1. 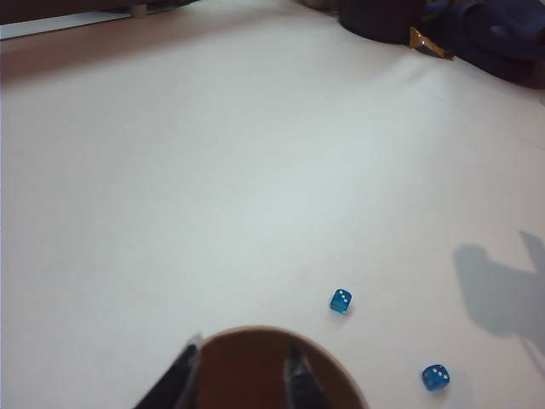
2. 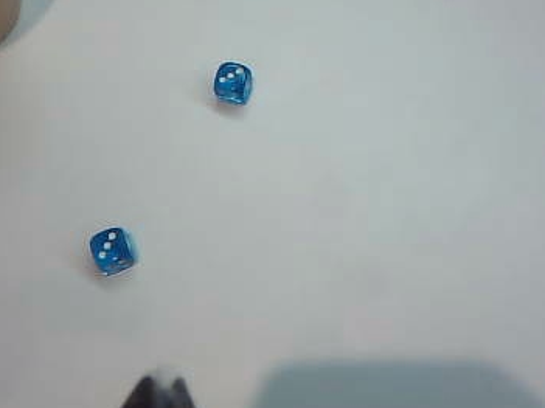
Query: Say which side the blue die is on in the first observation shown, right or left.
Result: right
